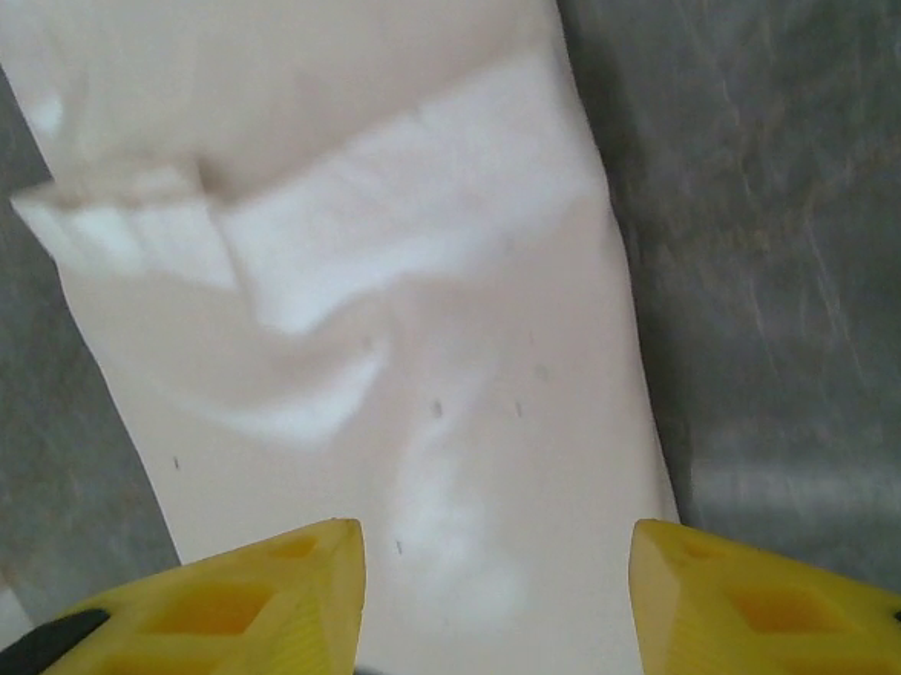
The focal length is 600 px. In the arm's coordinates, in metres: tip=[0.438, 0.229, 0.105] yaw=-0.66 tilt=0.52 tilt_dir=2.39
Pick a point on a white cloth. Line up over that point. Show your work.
White cloth: at (325, 227)
Spot straight below the gripper: (645, 355)
Offset right in the picture ≈ -0.075 m
Offset up in the picture ≈ 0.032 m
Picture right, in the arm's axes = (cos(yaw), sin(yaw)) = (cos(-0.66), sin(-0.66)) = (0.790, -0.613)
Picture up, in the arm's axes = (-sin(yaw), cos(yaw)) = (0.613, 0.790)
Move = offset right × picture right + offset up × picture up = -0.075 × (0.790, -0.613) + 0.032 × (0.613, 0.790) = (-0.040, 0.071) m
New position = tip + move = (0.438, 0.229) + (-0.040, 0.071) = (0.398, 0.300) m
Distance to move = √((-0.040)² + 0.071²) = 0.081 m
Lined up before the move (within 0.02 m)? 0.081 ≥ 0.02, so no
